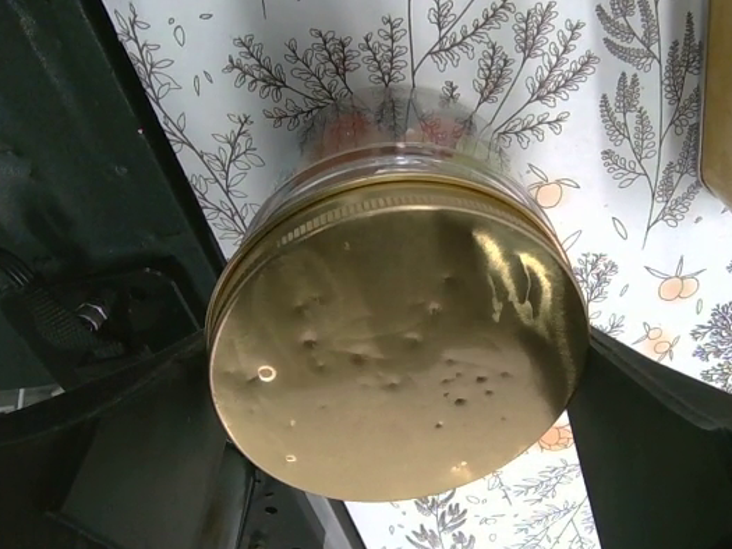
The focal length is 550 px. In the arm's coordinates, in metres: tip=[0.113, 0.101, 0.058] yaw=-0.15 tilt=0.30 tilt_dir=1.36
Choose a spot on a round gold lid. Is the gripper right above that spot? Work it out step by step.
Round gold lid: pixel (398, 336)
Where the gripper would land: (401, 330)
Offset right in the image ≈ 0.000 m
Offset up in the image ≈ 0.023 m
Image right, in the arm's axes = (cos(yaw), sin(yaw)) = (cos(-0.15), sin(-0.15)) = (0.989, -0.149)
Image up, in the arm's axes = (-sin(yaw), cos(yaw)) = (0.149, 0.989)
Move = offset right * image right + offset up * image up = 0.000 * (0.989, -0.149) + 0.023 * (0.149, 0.989) = (0.003, 0.023) m
Target = tip + move = (0.113, 0.101) + (0.003, 0.023) = (0.116, 0.124) m
Length of the move = sqrt(0.003^2 + 0.023^2) = 0.023 m
Lined up (within 0.02 m)? 0.023 >= 0.02, so no
